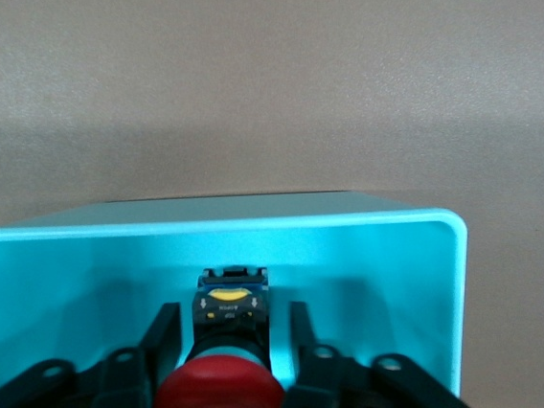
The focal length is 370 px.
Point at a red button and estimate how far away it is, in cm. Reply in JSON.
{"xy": [222, 391], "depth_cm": 9.5}
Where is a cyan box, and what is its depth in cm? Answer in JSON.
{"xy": [93, 264], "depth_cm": 17.1}
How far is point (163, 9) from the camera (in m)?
0.157
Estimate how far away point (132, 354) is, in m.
0.116
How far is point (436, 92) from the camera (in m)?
0.165
